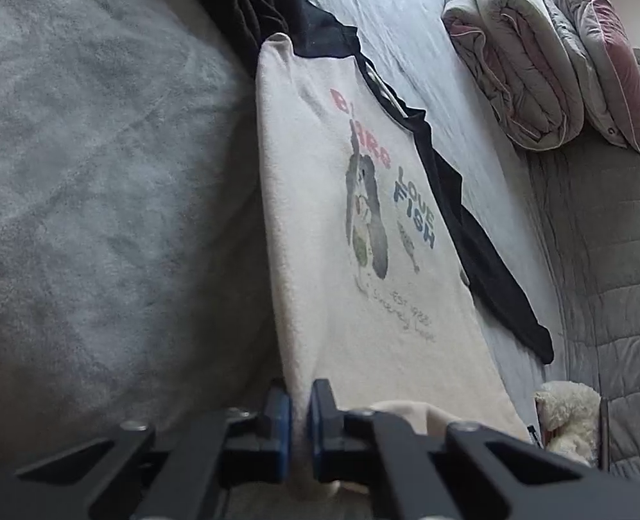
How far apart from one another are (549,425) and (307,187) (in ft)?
2.195

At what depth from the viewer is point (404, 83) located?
0.638 m

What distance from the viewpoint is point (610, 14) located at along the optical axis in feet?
3.678

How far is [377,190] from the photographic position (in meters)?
0.427

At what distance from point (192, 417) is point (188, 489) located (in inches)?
5.58

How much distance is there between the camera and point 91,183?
19.2 cm

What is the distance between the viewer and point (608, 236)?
1121 millimetres

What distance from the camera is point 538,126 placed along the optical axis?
1.255m

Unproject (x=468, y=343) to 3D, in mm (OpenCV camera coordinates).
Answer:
(161, 88, 492)

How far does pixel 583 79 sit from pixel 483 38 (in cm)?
32.1

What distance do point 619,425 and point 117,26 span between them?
1078mm

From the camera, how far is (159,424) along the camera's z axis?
7.31 inches

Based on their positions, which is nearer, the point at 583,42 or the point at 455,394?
the point at 455,394

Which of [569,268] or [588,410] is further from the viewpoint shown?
[569,268]

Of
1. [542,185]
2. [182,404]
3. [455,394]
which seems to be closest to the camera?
[182,404]

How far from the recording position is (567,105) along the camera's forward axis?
1.202 meters

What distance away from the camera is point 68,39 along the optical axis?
198mm

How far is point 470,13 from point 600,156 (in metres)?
0.602

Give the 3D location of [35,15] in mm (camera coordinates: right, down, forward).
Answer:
(-140, -125, 185)

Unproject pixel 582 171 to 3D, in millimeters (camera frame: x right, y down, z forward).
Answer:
(804, -275, 1289)

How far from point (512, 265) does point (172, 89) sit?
2.375ft

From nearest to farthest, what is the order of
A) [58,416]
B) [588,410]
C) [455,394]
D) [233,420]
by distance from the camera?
1. [233,420]
2. [58,416]
3. [455,394]
4. [588,410]

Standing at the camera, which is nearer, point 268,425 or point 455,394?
point 268,425
